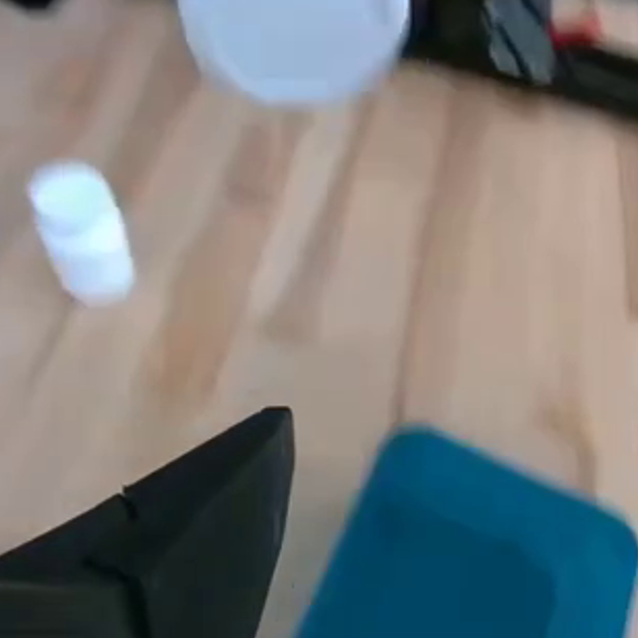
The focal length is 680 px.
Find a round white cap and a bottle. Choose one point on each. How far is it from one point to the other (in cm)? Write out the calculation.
Round white cap: at (295, 21), depth ≈ 10.6 cm
Bottle: at (79, 218), depth ≈ 32.6 cm
Difference in the image plane ≈ 14.6 cm
Depth difference = 32.6 - 10.6 = 22.0 cm
Distance = √(difference in the image plane² + depth difference²) = √(14.6² + 22.0²) = 26.4 cm
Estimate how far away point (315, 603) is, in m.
0.28
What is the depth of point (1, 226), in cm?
39.1
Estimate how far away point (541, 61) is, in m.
0.54
